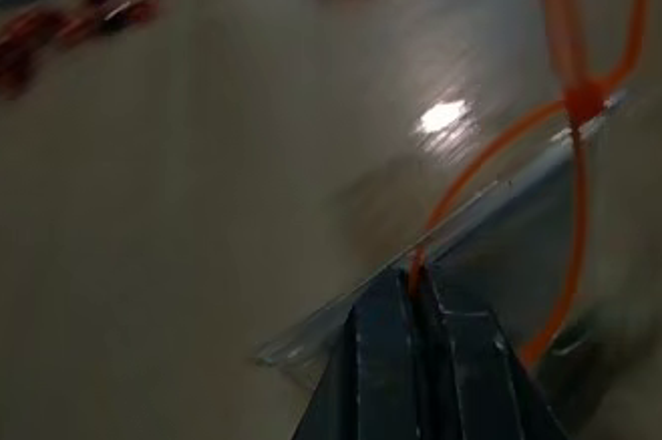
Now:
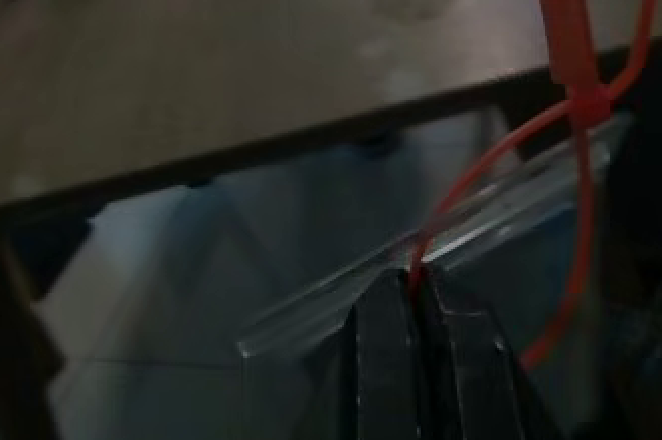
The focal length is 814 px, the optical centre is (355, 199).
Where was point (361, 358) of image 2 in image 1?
on the gripper
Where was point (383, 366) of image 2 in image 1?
on the gripper
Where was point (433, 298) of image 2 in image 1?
on the gripper
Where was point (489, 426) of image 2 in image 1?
on the gripper
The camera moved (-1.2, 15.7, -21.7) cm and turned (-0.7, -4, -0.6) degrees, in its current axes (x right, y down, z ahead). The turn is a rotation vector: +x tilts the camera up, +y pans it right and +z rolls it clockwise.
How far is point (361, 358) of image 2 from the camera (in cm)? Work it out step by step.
Match in image 1: it moves with the camera, so can't triangulate
Depth ≈ 8.5 cm
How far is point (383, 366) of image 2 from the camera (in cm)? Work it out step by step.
Match in image 1: it moves with the camera, so can't triangulate
Depth ≈ 8.4 cm
